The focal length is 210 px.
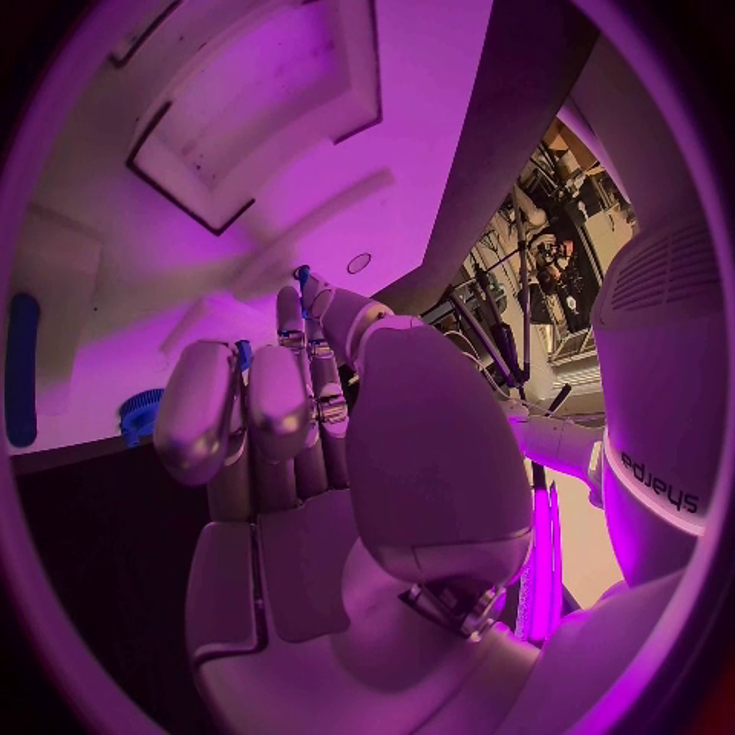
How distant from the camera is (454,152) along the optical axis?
0.10m

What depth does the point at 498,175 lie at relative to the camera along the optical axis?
143mm

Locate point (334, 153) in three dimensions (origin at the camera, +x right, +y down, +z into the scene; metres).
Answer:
(-0.012, -0.076, 0.072)

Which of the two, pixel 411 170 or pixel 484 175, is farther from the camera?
pixel 484 175

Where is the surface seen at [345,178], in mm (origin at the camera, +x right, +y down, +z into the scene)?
(-9, -77, 88)

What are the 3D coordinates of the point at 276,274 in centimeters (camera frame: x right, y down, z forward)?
(-5.5, -4.7, 11.9)

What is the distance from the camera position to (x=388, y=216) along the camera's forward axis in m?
0.13

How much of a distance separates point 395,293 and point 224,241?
26.5cm

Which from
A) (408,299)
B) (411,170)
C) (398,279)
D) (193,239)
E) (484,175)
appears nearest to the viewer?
(193,239)

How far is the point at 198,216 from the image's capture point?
4.7 cm

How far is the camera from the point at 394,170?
97 millimetres

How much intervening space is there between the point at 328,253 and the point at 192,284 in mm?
87

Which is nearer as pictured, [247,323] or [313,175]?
[313,175]

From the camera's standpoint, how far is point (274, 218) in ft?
0.29

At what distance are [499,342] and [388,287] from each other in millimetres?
578

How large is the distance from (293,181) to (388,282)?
0.19m

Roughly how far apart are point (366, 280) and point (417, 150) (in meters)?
0.12

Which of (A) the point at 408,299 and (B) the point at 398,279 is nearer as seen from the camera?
(B) the point at 398,279

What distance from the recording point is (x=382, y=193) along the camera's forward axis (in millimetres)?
109

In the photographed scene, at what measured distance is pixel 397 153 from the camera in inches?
3.44

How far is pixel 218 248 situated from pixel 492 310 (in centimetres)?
75.8

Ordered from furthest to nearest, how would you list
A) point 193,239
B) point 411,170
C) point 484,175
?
point 484,175 > point 411,170 > point 193,239

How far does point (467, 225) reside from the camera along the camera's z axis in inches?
8.78
